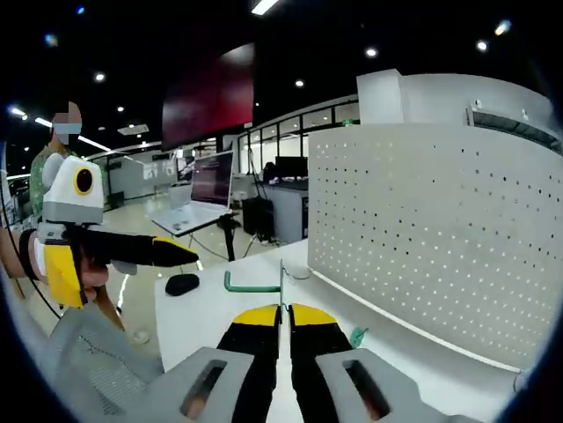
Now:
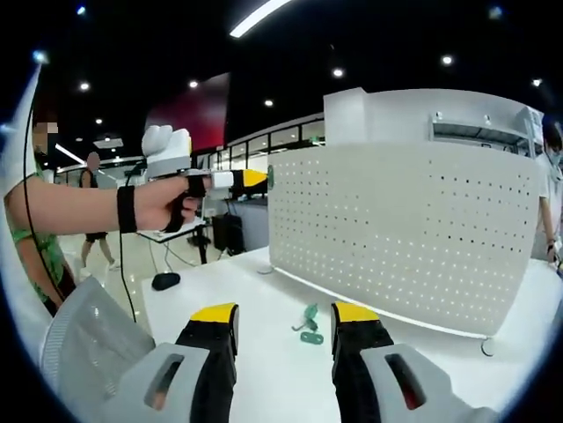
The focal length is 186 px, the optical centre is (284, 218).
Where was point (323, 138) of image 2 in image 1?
[357, 122]
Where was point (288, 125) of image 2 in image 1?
[321, 107]
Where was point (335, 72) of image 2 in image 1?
[368, 52]
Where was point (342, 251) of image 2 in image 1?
[401, 264]
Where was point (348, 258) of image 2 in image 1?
[407, 274]
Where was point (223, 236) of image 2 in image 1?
[253, 223]
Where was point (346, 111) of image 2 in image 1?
[380, 94]
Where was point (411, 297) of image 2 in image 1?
[467, 325]
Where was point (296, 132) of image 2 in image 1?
[328, 114]
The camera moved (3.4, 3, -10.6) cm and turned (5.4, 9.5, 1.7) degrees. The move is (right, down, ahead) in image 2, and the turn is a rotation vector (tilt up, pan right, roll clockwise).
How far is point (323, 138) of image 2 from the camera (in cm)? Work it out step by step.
In image 1: (357, 122)
Lens distortion: too large to triangulate
Depth ~ 362.9 cm
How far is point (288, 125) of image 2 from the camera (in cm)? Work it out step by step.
In image 1: (321, 107)
Lens distortion: too large to triangulate
Depth ~ 422.1 cm
